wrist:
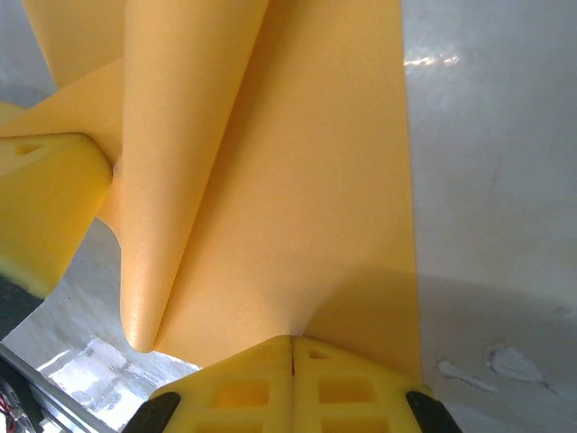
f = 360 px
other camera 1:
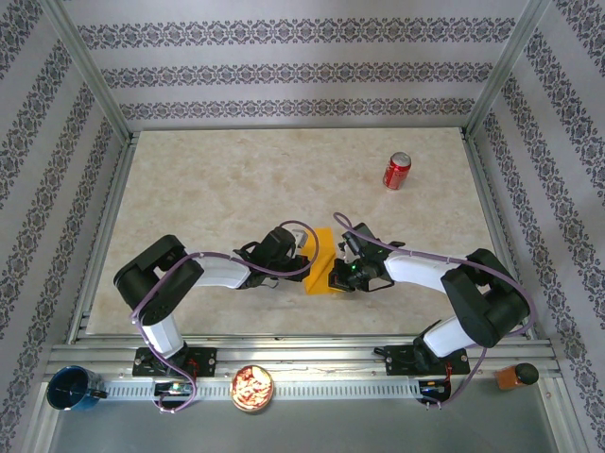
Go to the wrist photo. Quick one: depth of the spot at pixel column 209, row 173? approximately 0.082 m
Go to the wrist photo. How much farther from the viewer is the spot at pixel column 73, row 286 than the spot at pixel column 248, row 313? approximately 0.066 m
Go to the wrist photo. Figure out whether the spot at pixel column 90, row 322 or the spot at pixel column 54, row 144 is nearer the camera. the spot at pixel column 54, row 144
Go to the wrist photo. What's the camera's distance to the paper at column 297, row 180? approximately 0.071 m
